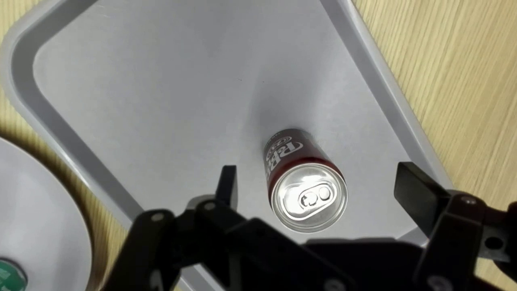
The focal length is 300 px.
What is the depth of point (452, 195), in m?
0.13
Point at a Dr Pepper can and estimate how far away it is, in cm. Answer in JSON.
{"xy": [305, 180], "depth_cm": 20.4}
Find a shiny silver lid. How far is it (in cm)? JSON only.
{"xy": [309, 198], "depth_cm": 20.6}
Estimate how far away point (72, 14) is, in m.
0.27
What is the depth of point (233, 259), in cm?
9.8
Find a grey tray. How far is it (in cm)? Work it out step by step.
Pixel: (162, 101)
Opposite edges: (20, 114), (419, 123)
Size in the image = √((419 - 20)² + (123 - 114)²) = 399 px
Actual size ≈ 37.3 cm
Depth = focal length × actual size / size in the image = 300 × 37.3 / 399 = 28.0 cm
